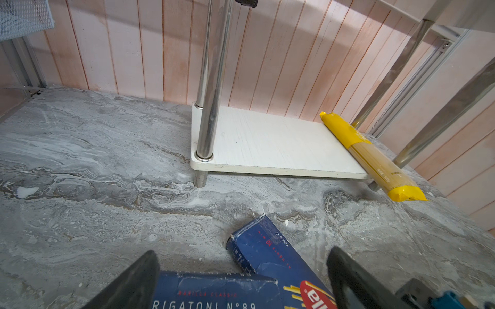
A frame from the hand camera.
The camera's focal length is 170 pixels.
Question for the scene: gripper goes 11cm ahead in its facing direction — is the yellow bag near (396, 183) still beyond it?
yes

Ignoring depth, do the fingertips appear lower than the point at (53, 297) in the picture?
No.

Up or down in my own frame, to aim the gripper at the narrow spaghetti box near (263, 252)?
It's down in the gripper's frame.

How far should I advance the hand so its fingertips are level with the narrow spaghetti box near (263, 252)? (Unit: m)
0.089m along the approach axis.

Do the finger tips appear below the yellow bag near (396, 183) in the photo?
Yes.

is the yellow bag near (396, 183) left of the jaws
no

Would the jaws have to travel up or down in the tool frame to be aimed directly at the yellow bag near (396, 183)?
The gripper should go down.

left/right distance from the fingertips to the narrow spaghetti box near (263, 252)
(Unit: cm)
2.9cm to the right or so.

